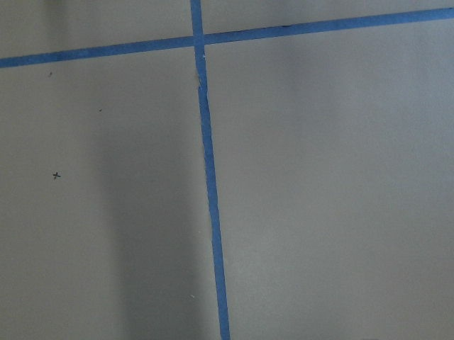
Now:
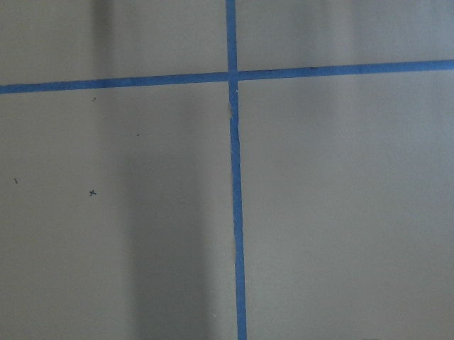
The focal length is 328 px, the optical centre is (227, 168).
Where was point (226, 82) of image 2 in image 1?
[192, 47]
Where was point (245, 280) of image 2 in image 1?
[223, 259]
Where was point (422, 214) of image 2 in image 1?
[408, 179]
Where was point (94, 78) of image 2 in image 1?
[49, 51]
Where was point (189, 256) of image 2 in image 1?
[163, 236]
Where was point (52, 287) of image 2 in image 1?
[23, 276]
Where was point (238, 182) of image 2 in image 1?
[211, 155]
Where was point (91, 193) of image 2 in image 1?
[55, 175]
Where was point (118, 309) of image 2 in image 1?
[93, 296]
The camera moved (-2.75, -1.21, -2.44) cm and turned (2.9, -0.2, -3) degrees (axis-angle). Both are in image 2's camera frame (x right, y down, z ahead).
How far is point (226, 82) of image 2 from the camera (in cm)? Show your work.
Match in image 1: (192, 47)
Lens distortion: small
Corrected for the turn = (192, 47) rotated by (-2.9, 0.2, 3) degrees = (200, 64)
Shift in x = 200 − 226 = -26 px
Pixels from centre = 200 − 227 = -27 px
Depth = (focal length × move right − pixels from centre × move ahead) ÷ shift = (328 × (-2.75) − (-27) × (-2.44)) ÷ (-26) = (-902 − 65.88) ÷ (-26) = -967.88 ÷ (-26) = 37.2 cm
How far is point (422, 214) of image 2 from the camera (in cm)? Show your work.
Match in image 1: (408, 179)
Lens distortion: small
Corrected for the turn = (408, 179) rotated by (-2.9, 0.2, 3) degrees = (409, 205)
Shift in x = 409 − 422 = -13 px
Pixels from centre = 409 − 227 = 182 px
Depth = (focal length × move right − pixels from centre × move ahead) ÷ shift = (328 × (-2.75) − 182 × (-2.44)) ÷ (-13) = (-902 − (-444.08)) ÷ (-13) = -457.92 ÷ (-13) = 35.2 cm
